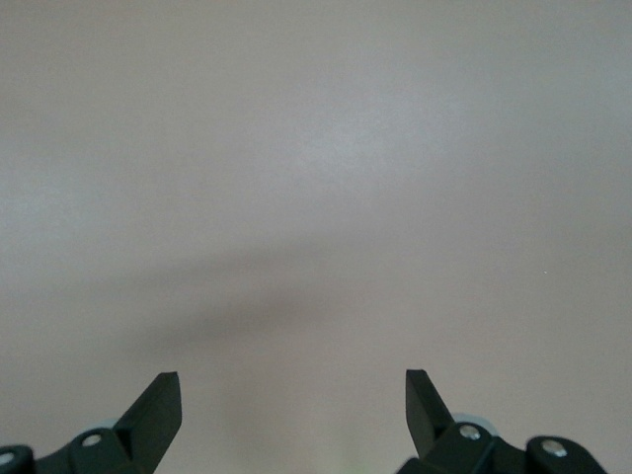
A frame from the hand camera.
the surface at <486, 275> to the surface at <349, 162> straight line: 29 cm
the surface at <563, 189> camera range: 62 cm
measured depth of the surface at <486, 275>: 63 cm
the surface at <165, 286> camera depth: 63 cm
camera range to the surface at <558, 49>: 59 cm
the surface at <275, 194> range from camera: 62 cm
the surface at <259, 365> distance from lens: 65 cm
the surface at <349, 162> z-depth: 61 cm
